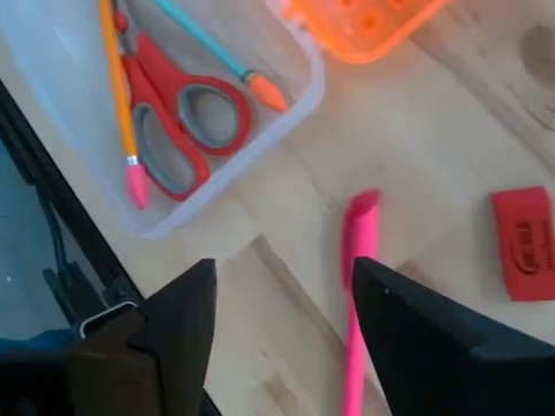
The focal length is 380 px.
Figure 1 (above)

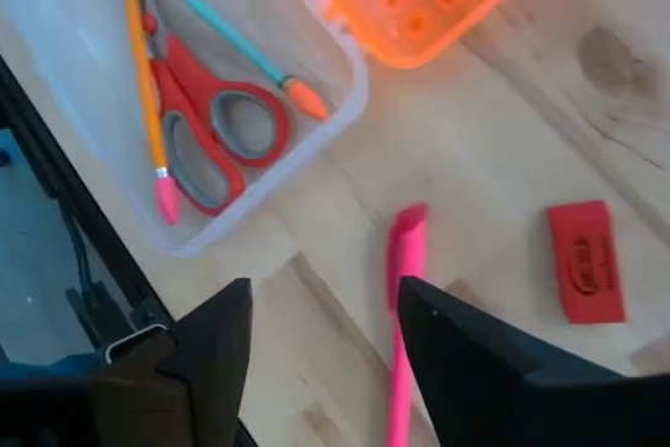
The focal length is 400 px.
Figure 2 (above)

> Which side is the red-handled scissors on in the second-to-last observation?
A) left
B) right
A) left
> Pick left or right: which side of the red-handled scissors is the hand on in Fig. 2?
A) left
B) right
B) right
